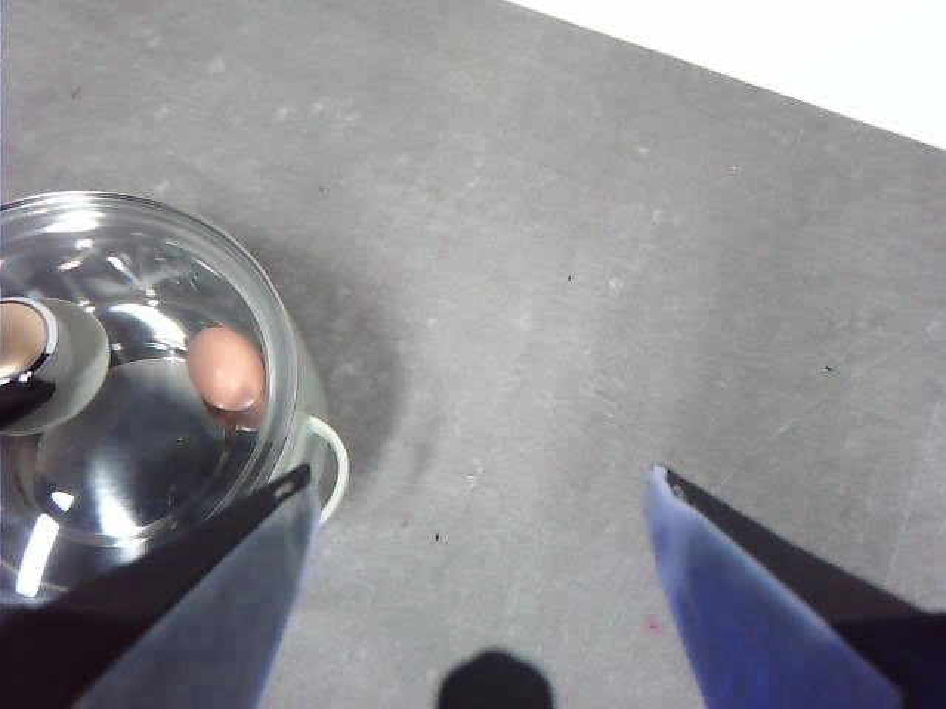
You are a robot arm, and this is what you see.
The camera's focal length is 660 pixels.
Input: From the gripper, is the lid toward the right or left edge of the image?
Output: Left.
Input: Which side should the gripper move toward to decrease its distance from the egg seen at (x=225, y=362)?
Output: Left.
